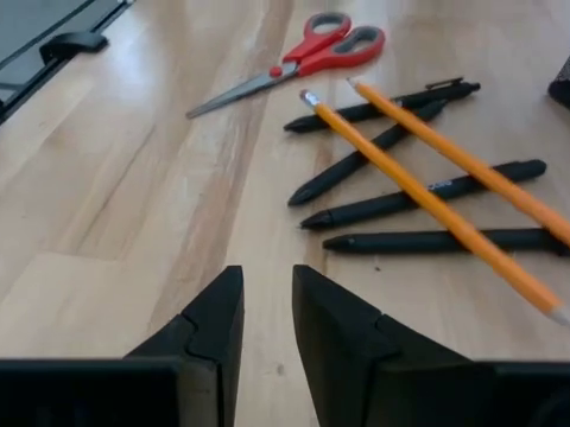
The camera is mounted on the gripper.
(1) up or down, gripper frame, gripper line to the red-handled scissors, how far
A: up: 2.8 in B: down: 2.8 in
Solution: A: up: 2.8 in
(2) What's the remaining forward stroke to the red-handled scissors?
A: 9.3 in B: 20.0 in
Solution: A: 9.3 in
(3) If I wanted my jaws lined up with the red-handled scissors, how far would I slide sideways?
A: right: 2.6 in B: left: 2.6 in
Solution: A: right: 2.6 in
